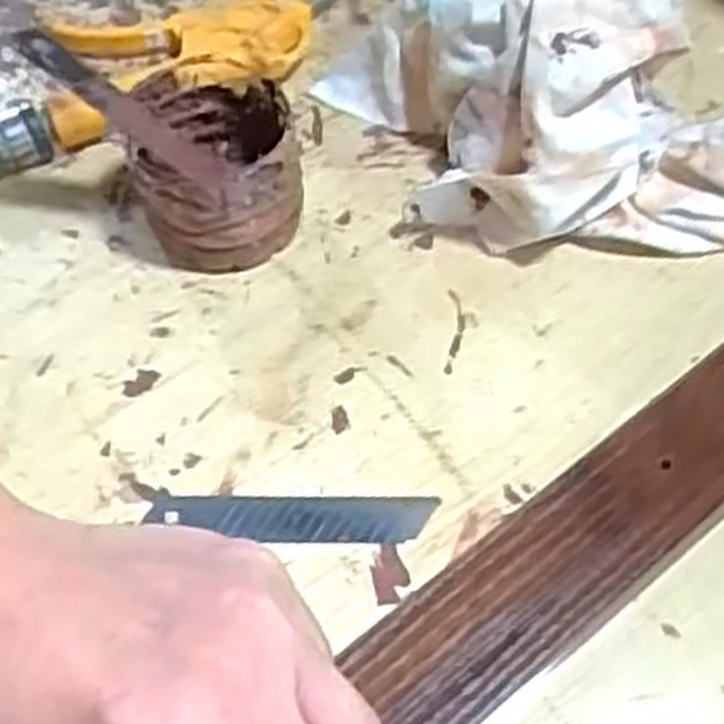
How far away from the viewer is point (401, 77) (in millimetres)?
463

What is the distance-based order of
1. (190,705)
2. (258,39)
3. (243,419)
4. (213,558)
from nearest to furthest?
(190,705) → (213,558) → (243,419) → (258,39)

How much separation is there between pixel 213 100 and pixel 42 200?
85 millimetres

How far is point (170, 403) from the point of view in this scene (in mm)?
399

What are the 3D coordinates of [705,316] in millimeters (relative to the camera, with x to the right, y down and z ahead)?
(130, -17, 405)

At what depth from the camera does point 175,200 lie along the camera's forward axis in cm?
40.4

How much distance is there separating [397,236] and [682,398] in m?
0.14

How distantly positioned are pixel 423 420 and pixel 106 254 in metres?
0.15

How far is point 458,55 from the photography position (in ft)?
1.40

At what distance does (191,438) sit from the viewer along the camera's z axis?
39.2 centimetres

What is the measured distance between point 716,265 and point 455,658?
19.9cm

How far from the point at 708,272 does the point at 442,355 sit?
0.370 feet

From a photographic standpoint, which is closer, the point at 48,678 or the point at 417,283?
the point at 48,678

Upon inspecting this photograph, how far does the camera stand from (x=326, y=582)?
13.97 inches

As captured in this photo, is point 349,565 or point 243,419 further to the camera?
point 243,419

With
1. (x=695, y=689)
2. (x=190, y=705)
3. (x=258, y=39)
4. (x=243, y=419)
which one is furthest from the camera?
(x=258, y=39)

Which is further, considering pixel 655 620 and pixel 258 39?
pixel 258 39

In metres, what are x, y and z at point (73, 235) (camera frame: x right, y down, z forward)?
(-0.116, -0.051, 0.451)

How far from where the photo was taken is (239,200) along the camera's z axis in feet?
1.32

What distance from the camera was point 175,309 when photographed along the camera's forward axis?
16.75 inches

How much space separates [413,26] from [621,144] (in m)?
0.11

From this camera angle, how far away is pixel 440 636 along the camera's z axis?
0.32 metres

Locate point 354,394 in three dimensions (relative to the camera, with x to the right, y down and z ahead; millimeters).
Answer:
(-3, 12, 399)
